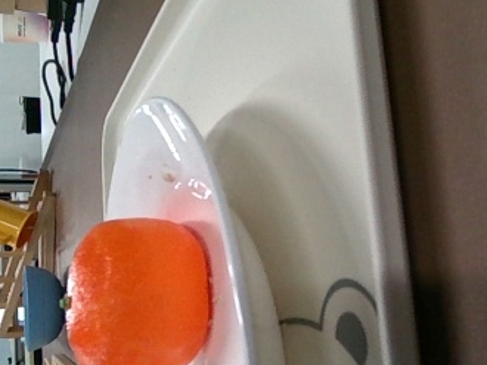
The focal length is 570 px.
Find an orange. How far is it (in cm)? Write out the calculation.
Pixel: (137, 281)
Edge pixels: (70, 300), (210, 300)
Apparent span = 210 - 70 = 140 px
True span ≈ 5.4 cm
Distance = focal length × true span / apparent span = 570 × 5.4 / 140 = 22.0 cm
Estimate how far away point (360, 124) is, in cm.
14.8
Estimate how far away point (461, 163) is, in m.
0.13
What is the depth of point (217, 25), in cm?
26.4
